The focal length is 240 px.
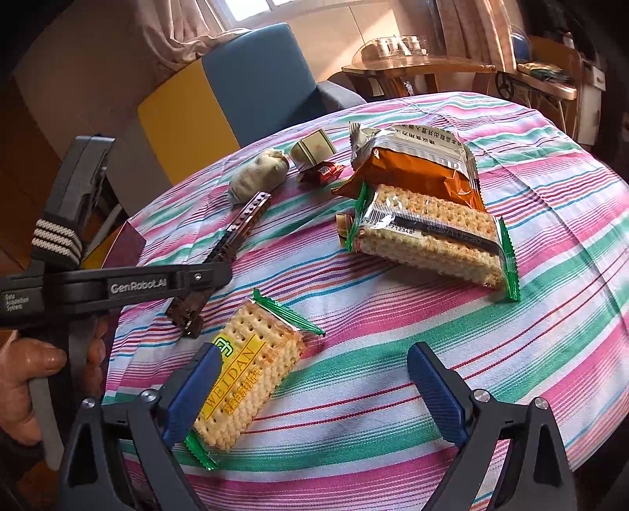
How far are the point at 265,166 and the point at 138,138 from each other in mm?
1047

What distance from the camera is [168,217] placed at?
1.160 ft

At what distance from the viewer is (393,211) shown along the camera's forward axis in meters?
0.132

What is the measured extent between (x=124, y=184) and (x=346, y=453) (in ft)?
4.533

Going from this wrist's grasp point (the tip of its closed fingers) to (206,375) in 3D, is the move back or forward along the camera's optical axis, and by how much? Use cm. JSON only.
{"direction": "back", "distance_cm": 3.5}

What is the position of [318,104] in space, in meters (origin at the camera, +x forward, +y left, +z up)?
(0.768, -0.017, 0.662)

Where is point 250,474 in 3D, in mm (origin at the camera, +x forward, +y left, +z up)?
(97, 35, -109)

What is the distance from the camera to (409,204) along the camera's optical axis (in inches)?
5.33

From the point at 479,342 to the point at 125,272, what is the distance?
179mm

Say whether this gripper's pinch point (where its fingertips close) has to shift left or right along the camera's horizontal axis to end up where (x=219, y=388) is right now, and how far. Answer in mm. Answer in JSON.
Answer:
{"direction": "left", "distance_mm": 53}

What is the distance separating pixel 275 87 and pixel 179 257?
0.829m

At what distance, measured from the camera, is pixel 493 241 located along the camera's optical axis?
0.371ft

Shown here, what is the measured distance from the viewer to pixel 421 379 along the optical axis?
0.302 feet

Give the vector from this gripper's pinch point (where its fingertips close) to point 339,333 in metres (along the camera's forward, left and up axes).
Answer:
(0.007, -0.013, 0.003)

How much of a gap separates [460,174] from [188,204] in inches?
14.91

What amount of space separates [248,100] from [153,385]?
3.176 ft

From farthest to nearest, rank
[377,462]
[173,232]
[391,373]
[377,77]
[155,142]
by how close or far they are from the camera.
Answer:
[155,142]
[377,77]
[173,232]
[391,373]
[377,462]

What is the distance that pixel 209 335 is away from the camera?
6.60 inches

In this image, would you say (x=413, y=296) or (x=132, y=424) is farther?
(x=413, y=296)

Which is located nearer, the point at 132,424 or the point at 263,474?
the point at 132,424

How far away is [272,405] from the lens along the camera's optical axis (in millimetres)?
120

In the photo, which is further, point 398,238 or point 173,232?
point 173,232

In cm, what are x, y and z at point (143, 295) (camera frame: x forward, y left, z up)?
(9.6, 8.2, -0.9)

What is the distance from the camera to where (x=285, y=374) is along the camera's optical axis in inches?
5.04

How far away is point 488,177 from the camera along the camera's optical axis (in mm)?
169

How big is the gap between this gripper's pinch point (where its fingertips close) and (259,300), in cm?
4.7

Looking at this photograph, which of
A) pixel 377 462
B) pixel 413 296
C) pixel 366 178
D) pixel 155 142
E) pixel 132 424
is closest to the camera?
pixel 132 424
